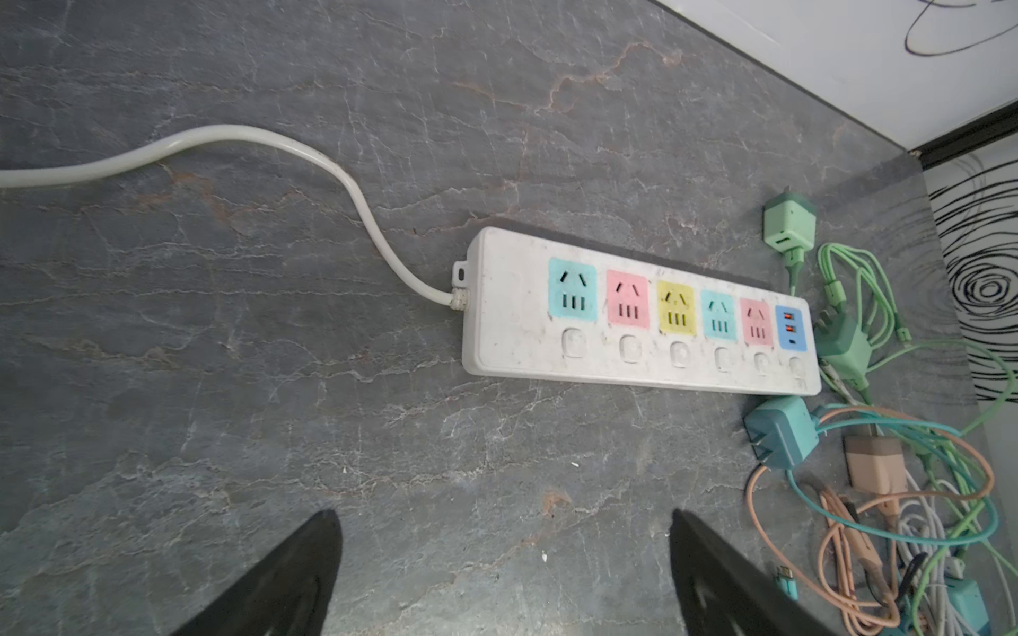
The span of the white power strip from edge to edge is 3.1 inches.
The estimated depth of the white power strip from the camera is 8.4 inches.
